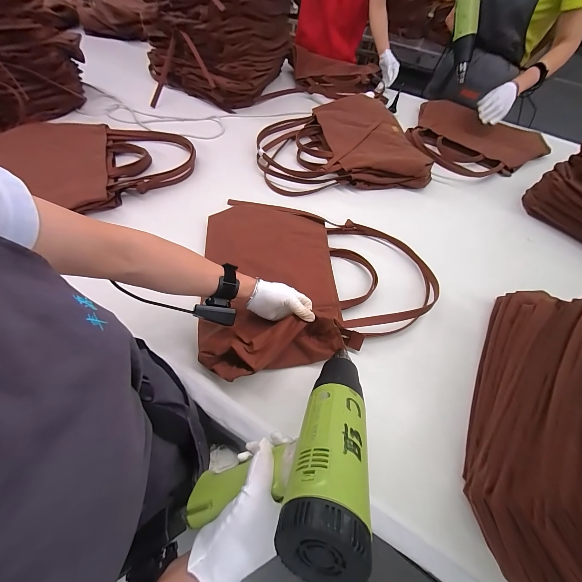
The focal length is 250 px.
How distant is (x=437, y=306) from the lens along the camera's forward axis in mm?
546

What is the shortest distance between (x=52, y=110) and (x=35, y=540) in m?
1.147

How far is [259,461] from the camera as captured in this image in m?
0.246

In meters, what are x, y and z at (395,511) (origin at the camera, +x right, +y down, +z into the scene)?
(0.158, 0.334, 0.378)

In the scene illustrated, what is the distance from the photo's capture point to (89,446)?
179 millimetres

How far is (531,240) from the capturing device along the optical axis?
66.9 centimetres

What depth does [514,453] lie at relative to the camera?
323 mm

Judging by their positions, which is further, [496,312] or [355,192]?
[355,192]

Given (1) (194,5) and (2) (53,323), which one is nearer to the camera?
(2) (53,323)

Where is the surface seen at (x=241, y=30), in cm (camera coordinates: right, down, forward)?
(-15.2, -80.8, 77.1)

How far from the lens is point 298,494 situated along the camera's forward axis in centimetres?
19.1

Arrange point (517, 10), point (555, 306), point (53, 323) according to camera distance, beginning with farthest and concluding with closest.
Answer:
point (517, 10) → point (555, 306) → point (53, 323)

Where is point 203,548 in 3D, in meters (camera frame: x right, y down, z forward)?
(-0.077, 0.227, 0.219)

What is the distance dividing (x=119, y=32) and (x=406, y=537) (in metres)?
1.892

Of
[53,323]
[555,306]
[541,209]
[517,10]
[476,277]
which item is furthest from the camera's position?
[517,10]

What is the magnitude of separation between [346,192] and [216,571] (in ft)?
2.567

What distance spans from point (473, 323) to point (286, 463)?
1.668 ft

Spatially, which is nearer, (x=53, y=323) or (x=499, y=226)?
(x=53, y=323)

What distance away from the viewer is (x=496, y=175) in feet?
2.660

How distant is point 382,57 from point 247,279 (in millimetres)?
1228

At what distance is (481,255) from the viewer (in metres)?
0.655

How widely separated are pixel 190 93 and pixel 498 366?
1260 millimetres

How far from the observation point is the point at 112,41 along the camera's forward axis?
110.7 cm
